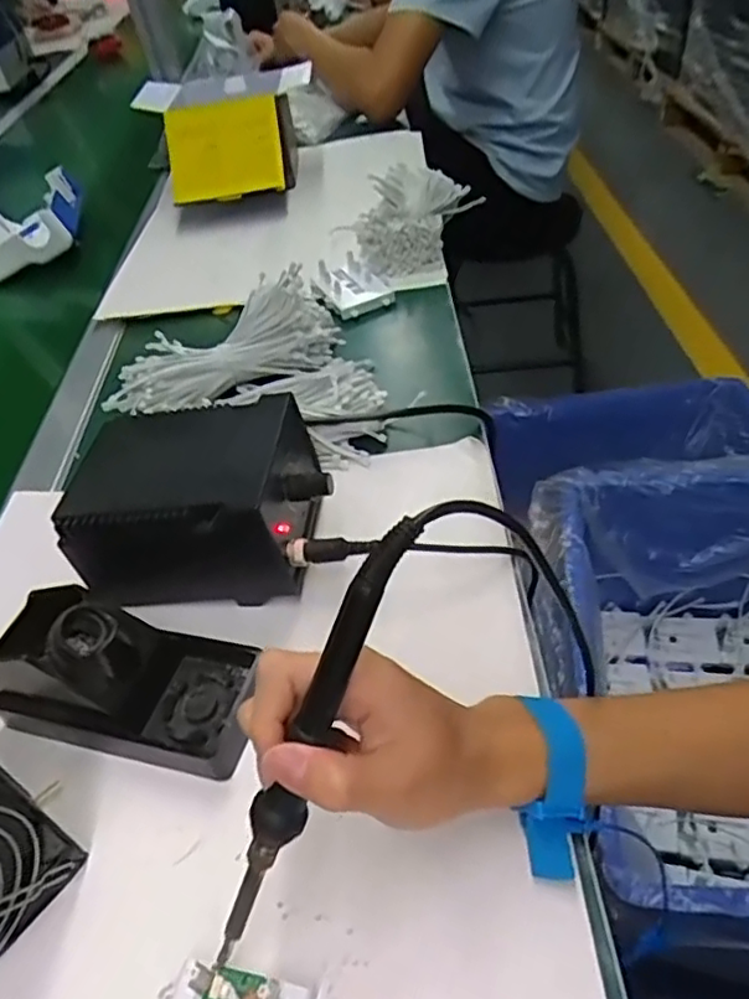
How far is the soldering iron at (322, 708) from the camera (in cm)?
28.0
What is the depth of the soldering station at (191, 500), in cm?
47.8
